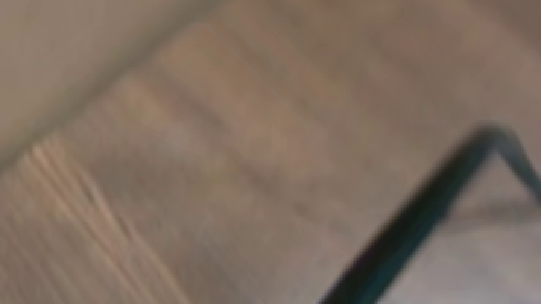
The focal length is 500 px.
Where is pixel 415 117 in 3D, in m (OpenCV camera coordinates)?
(0.123, -0.028, 0.450)

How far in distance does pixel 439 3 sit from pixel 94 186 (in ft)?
1.173

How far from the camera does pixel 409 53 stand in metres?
0.473

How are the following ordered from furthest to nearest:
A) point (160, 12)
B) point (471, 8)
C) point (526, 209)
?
point (471, 8), point (160, 12), point (526, 209)

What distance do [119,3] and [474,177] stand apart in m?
0.327

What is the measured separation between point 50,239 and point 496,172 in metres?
0.379

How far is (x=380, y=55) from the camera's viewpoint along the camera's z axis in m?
0.472

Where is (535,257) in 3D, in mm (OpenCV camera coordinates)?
(207, 84, 409)

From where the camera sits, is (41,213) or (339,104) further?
(339,104)

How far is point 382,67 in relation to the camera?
0.467m

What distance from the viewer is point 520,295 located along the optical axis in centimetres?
39.7

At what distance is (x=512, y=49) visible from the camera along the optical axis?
477 mm

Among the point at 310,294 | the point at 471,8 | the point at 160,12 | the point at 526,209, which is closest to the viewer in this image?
the point at 310,294

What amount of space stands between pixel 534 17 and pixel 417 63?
11.5cm

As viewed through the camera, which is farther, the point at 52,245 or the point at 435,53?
the point at 435,53

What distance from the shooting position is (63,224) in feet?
1.332

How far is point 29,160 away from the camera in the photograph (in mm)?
426

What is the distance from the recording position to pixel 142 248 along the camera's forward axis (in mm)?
401

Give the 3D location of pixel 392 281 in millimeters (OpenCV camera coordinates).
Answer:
(94, 102, 392)

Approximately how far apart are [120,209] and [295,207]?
0.490ft

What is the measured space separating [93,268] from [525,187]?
1.189 ft

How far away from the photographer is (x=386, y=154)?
1.434ft

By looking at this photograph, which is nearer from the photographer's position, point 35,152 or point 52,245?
point 52,245
